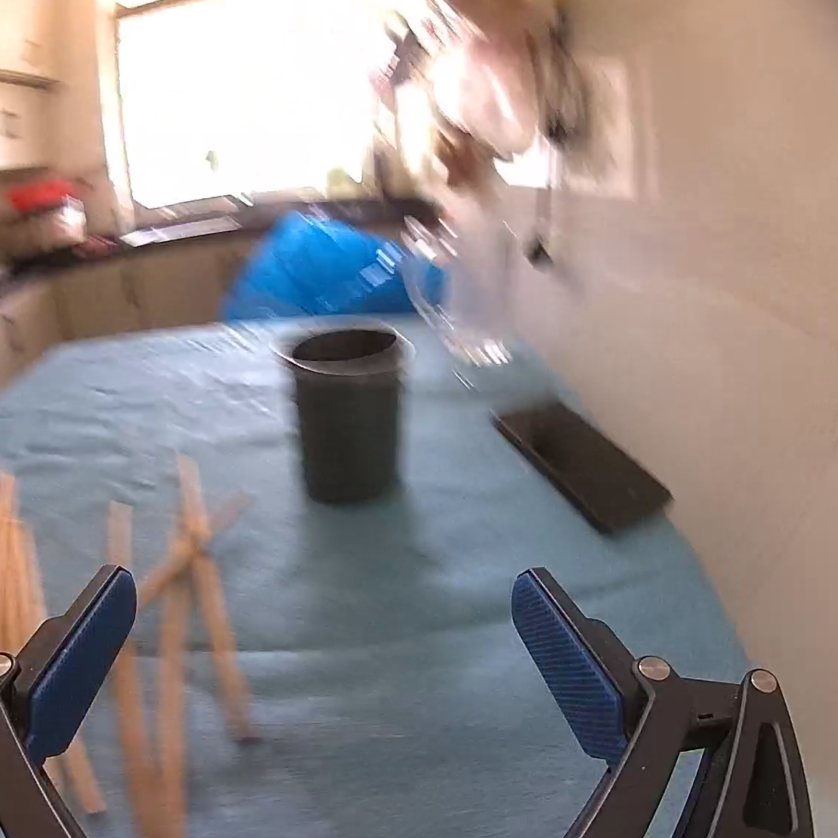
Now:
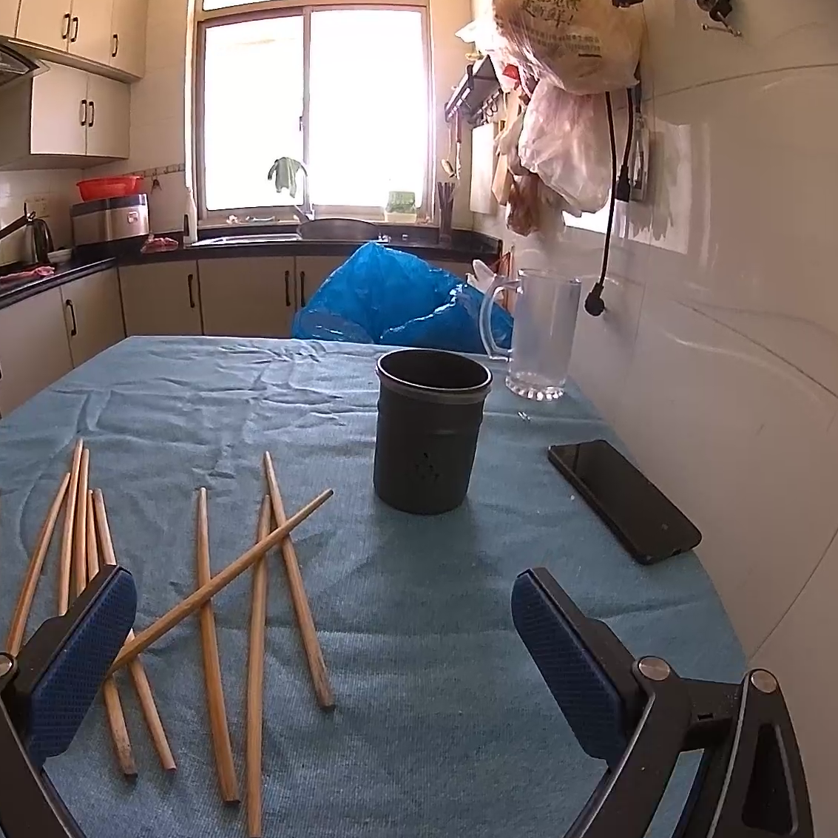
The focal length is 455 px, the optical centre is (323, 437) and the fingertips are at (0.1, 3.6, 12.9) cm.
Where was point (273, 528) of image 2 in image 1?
[193, 540]
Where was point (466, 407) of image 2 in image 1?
[381, 389]
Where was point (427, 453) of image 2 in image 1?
[347, 441]
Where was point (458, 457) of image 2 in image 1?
[381, 441]
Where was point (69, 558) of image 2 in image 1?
out of view
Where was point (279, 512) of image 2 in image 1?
[198, 522]
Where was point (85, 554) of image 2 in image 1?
[11, 588]
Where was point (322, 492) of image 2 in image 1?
[241, 496]
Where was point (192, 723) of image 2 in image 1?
[114, 762]
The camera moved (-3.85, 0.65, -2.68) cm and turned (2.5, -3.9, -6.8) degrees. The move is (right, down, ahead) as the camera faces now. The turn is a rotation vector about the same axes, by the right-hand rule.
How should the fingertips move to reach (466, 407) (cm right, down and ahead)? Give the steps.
Match in image 1: (381, 389)
Lens distortion: too large to triangulate
Depth by eye ≈ 28.1 cm
Right of the camera ≈ 9.1 cm
Down from the camera ≈ -2.0 cm
From the fingertips = (right, down, depth) − fingertips = (9.1, -2.0, 28.1) − (0.1, 3.6, 12.9) = (9.0, -5.6, 15.2) cm
Between the fingers? no
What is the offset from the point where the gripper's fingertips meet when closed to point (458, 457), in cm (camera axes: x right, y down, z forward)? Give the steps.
Match in image 1: (381, 441)
Lens distortion: too large to triangulate
Depth by eye ≈ 30.4 cm
Right of the camera ≈ 9.3 cm
Down from the camera ≈ 1.4 cm
From the fingertips = (right, down, depth) − fingertips = (9.3, 1.4, 30.4) − (0.1, 3.6, 12.9) = (9.2, -2.2, 17.5) cm
Between the fingers? no
